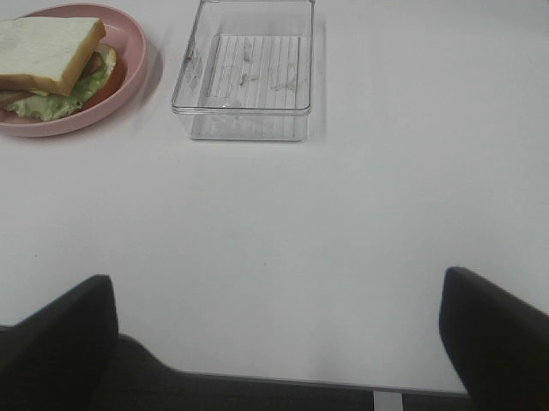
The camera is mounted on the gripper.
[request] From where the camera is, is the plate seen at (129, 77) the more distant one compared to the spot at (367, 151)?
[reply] yep
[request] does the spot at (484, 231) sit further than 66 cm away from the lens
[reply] nope
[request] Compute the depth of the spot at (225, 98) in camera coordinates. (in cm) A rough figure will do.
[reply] 47 cm
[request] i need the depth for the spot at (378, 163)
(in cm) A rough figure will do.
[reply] 41 cm
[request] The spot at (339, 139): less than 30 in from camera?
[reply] yep
